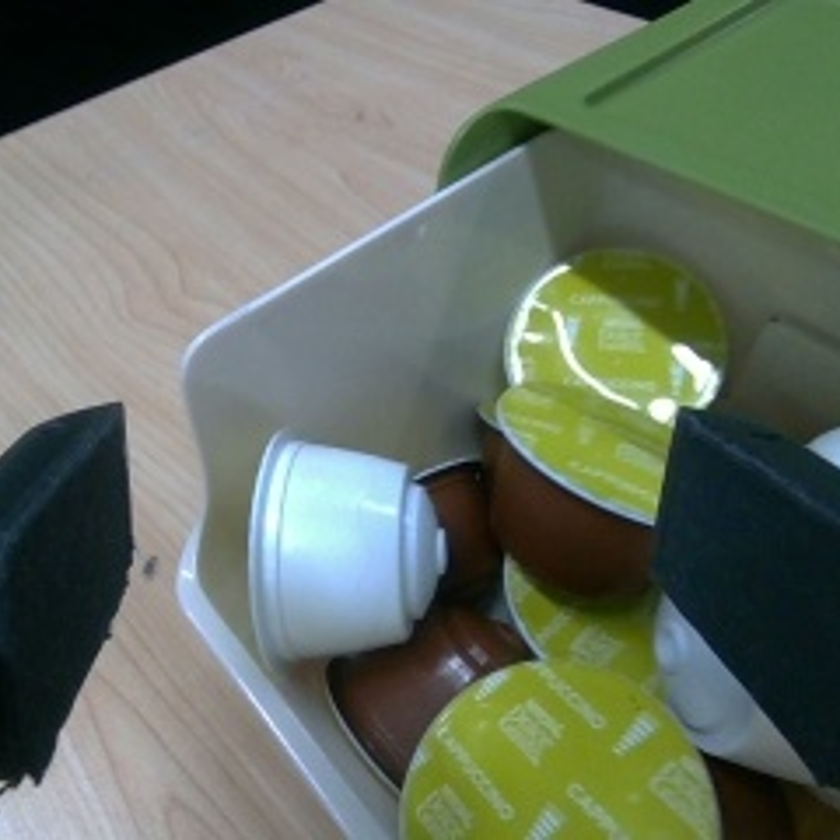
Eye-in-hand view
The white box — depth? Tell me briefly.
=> Approximately 17.2 centimeters.
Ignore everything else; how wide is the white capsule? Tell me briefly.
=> About 4.2 centimeters across.
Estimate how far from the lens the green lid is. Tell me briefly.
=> About 15.6 centimeters from the camera.
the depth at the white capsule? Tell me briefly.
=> Maybe 15.4 centimeters.
